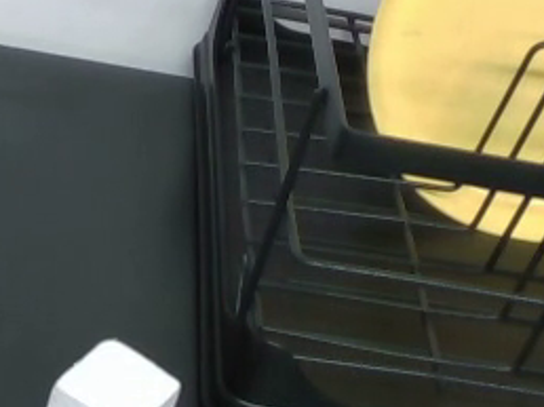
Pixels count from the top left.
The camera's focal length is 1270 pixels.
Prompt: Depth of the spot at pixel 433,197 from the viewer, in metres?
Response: 0.612 metres

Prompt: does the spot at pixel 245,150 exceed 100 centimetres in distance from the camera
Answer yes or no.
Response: no

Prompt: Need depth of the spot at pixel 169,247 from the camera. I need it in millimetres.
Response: 577 millimetres

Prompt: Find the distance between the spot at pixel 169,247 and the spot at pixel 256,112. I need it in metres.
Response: 0.092 metres

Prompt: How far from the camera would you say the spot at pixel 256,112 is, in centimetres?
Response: 63.2 centimetres

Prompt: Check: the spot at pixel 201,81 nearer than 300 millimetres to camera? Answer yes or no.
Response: no

